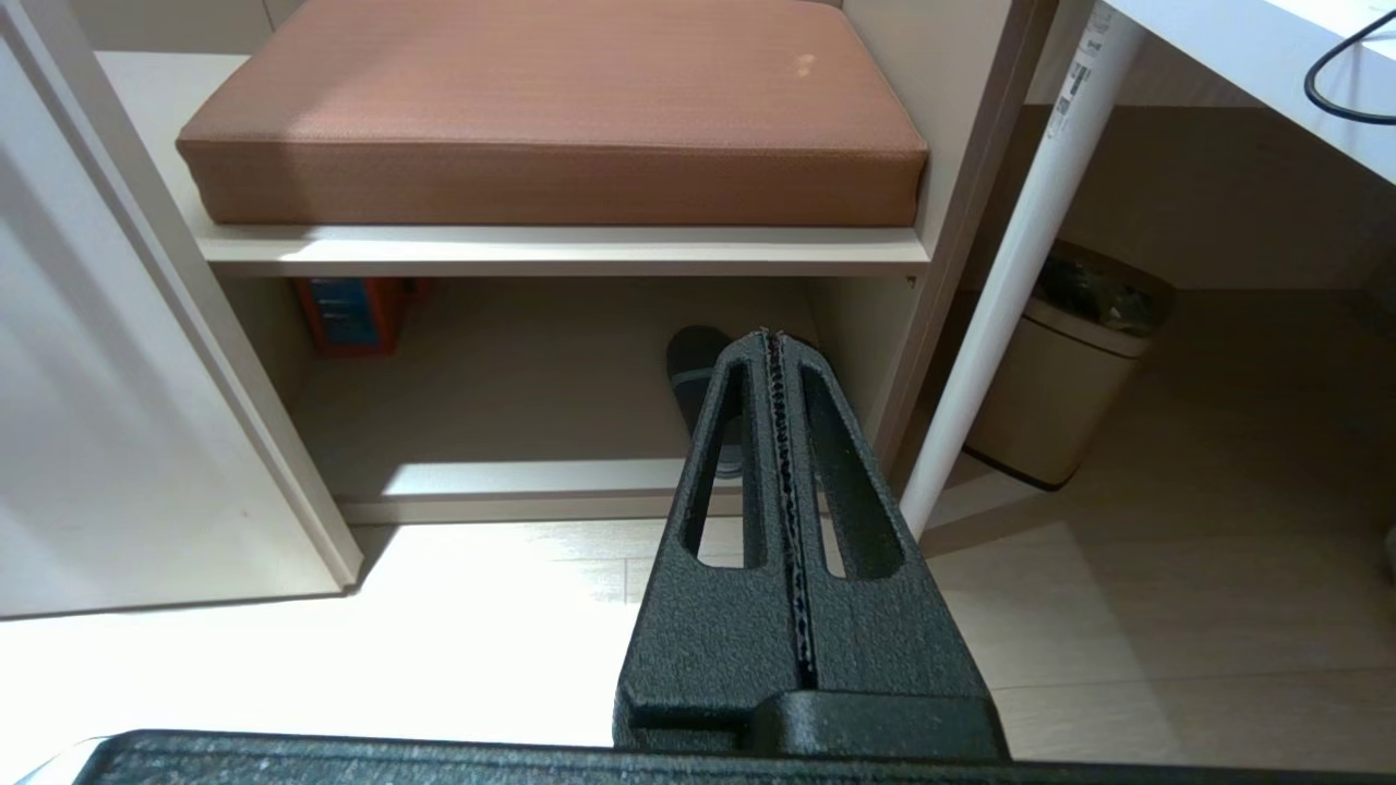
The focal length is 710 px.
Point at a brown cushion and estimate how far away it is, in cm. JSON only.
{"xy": [545, 109], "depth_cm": 68.0}
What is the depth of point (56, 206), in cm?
49.5
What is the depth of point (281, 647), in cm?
82.8
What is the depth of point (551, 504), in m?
0.950
